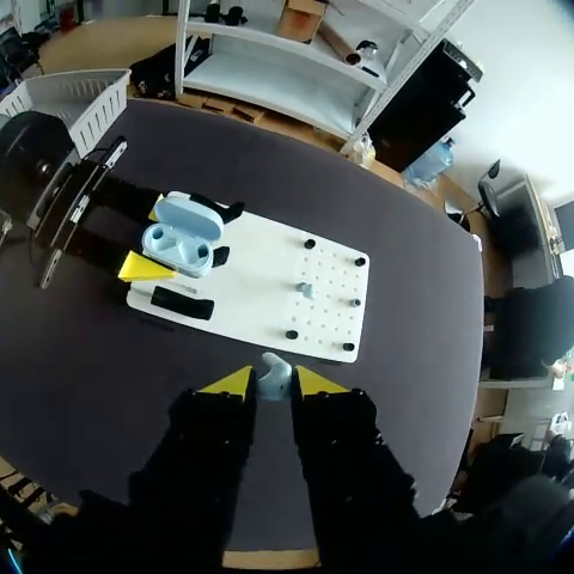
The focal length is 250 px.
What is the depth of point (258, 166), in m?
0.352
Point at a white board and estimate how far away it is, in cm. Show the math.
Location: (261, 305)
Endpoints: (238, 339), (272, 220)
Size in pixels = sqrt((272 - 238)^2 + (339 - 220)^2) = 124 px
Actual size: about 15.7 cm
Distance = focal length * actual size / size in pixels = 250 * 15.7 / 124 = 31.7 cm
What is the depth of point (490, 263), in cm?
176.1
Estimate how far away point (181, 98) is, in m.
1.174
